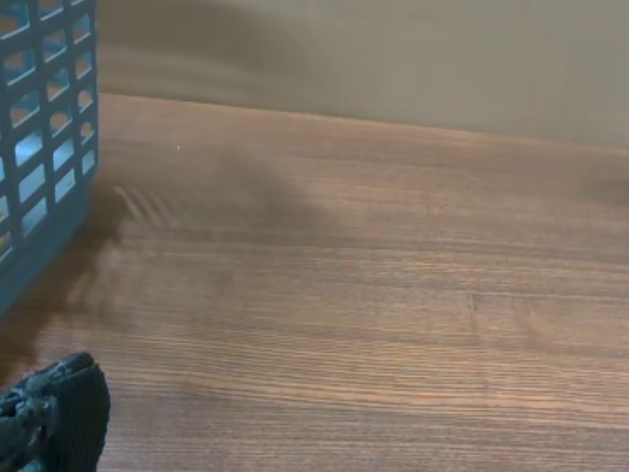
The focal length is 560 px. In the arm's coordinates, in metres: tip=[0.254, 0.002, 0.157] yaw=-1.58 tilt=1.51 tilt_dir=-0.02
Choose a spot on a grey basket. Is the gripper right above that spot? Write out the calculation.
Grey basket: pixel (24, 71)
Going straight down, the gripper lands: below the image
Gap right in the image ≈ -0.193 m
Gap up in the image ≈ 0.217 m
Image right, in the arm's axes = (cos(yaw), sin(yaw)) = (cos(-1.58), sin(-1.58)) = (-0.009, -1.000)
Image up, in the arm's axes = (-sin(yaw), cos(yaw)) = (1.000, -0.009)
Move = gap right · image right + gap up · image up = -0.193 · (-0.009, -1.000) + 0.217 · (1.000, -0.009) = (0.219, 0.191) m
Target = tip + move = (0.254, 0.002) + (0.219, 0.191) = (0.473, 0.193) m
Distance to move = √(0.219² + 0.191²) = 0.291 m
Lined up (within 0.02 m)? 0.291 ≥ 0.02, so no
